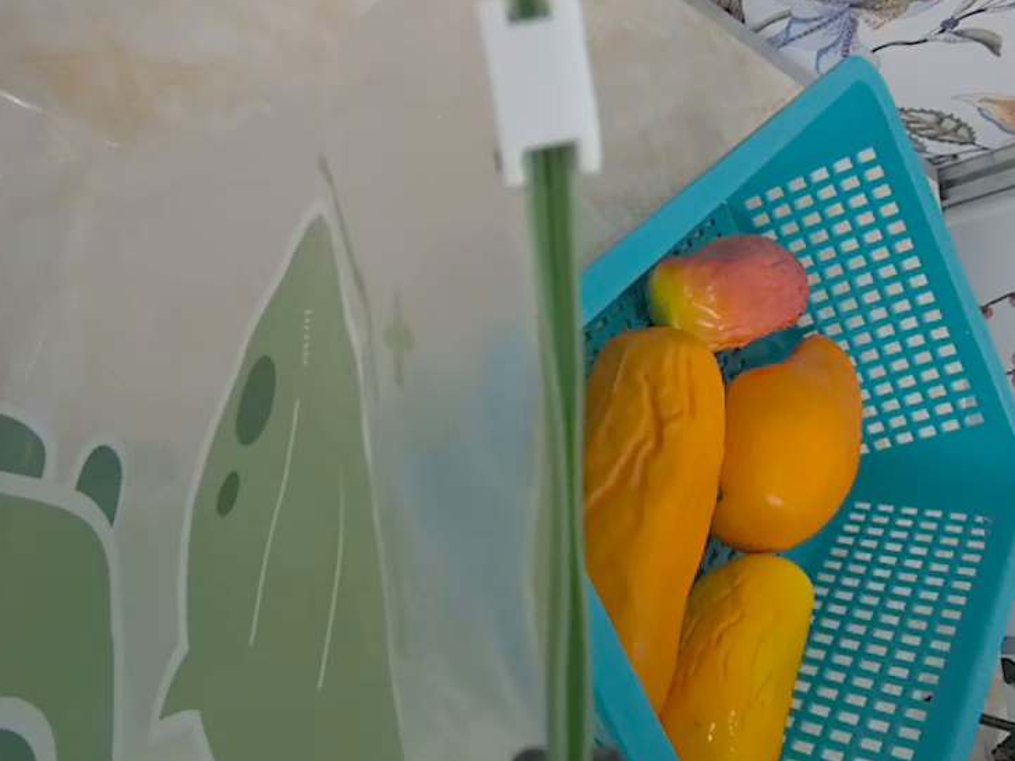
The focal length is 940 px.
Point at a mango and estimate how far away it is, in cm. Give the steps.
Position in the image: (792, 410)
Edges: (778, 551), (802, 341)
Span in the image = √((802 − 778)² + (551 − 341)²) = 211 px
Physical span ≈ 10.9 cm
Depth = focal length × physical span / span in the image = 940 × 10.9 / 211 = 48.6 cm
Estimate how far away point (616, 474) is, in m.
0.350
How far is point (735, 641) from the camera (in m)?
0.399
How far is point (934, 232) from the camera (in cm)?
51.8
